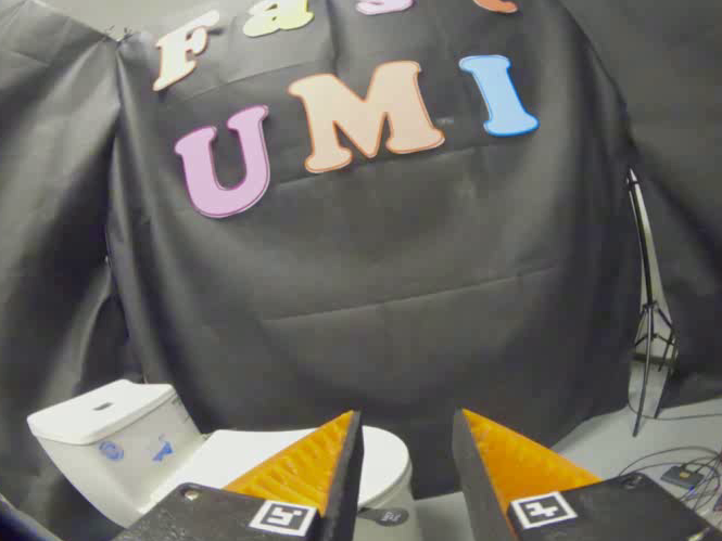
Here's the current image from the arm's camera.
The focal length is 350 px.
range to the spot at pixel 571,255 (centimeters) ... 80.9
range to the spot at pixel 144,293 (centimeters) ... 85.7
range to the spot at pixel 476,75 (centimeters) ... 81.1
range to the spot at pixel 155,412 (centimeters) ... 52.0
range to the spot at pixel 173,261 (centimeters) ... 90.0
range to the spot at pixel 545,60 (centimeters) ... 79.0
